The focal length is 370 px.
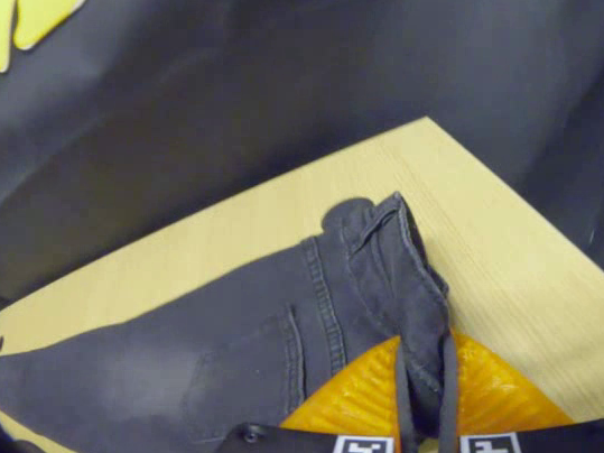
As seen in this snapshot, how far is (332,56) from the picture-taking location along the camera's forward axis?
40.4 cm

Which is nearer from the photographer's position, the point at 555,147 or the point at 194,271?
the point at 194,271

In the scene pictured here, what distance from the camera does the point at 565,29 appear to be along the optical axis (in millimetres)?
328

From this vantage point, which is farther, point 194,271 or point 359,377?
point 194,271

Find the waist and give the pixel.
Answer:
(392, 271)

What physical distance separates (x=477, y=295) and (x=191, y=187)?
433 mm

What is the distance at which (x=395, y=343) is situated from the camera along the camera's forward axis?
13.0 cm

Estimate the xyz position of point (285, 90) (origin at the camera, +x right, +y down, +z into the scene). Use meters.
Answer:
(-0.031, -0.193, 0.431)

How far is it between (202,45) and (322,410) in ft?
1.44

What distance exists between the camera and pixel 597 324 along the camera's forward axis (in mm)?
142

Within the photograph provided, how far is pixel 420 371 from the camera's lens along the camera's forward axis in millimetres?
111

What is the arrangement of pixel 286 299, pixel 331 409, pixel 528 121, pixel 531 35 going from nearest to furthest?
1. pixel 331 409
2. pixel 286 299
3. pixel 531 35
4. pixel 528 121

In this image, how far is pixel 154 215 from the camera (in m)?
0.55

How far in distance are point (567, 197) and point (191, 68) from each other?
0.70m

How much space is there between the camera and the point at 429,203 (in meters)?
0.30

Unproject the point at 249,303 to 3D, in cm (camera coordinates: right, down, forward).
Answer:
(-4.2, 6.4, 26.3)

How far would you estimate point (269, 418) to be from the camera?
0.570 ft

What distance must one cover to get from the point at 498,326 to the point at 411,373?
102 mm
